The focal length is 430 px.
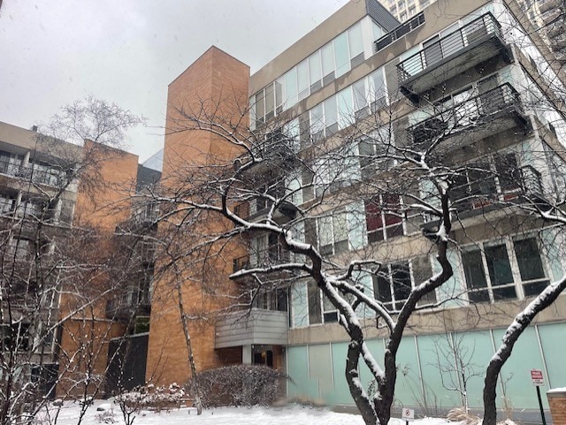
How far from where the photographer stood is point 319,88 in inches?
865

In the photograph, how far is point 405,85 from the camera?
1639cm

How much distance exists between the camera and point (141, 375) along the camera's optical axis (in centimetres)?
2203

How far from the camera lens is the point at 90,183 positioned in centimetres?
1730

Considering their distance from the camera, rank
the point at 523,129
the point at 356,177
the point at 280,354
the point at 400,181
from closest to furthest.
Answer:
the point at 400,181, the point at 356,177, the point at 523,129, the point at 280,354

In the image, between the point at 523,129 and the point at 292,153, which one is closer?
the point at 292,153

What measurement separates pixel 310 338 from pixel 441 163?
11510mm

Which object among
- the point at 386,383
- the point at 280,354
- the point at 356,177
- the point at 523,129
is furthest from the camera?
the point at 280,354

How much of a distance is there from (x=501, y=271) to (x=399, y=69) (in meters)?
8.23

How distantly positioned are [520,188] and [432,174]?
8.38ft

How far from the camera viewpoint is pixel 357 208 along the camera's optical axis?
10.5 meters

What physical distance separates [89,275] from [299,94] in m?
13.6

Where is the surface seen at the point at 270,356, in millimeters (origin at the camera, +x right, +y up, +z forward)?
(-605, -6804, 20484)

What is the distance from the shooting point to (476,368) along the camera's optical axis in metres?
13.5

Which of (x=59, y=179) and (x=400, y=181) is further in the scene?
(x=59, y=179)

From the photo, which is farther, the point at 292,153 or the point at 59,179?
the point at 59,179

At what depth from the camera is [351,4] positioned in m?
21.7

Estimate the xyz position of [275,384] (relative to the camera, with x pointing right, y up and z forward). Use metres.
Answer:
(-0.30, -6.79, 17.08)

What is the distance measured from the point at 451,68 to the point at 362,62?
5700mm

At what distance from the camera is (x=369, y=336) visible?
1653 cm

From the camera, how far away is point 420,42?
59.6ft

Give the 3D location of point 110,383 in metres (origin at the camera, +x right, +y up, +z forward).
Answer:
(-6.76, -6.75, 17.06)

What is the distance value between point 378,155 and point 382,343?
10.3 metres
